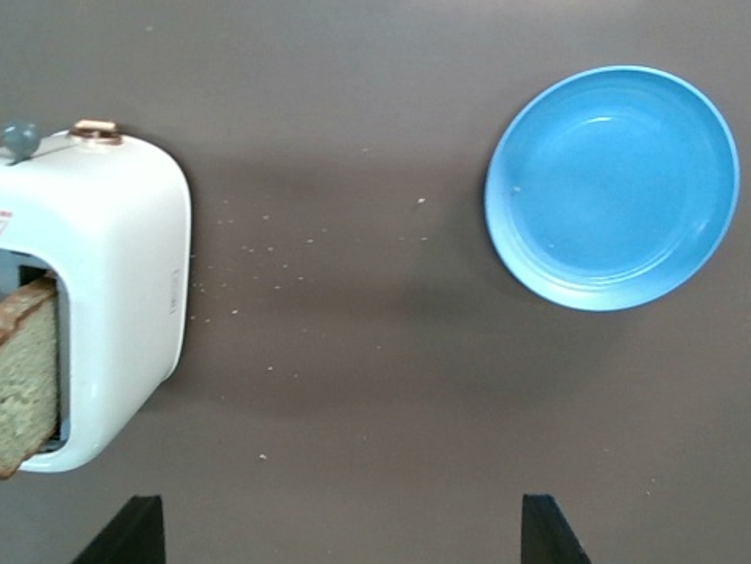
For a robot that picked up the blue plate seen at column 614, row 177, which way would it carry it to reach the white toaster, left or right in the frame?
left
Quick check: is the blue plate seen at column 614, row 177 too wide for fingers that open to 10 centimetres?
Yep.
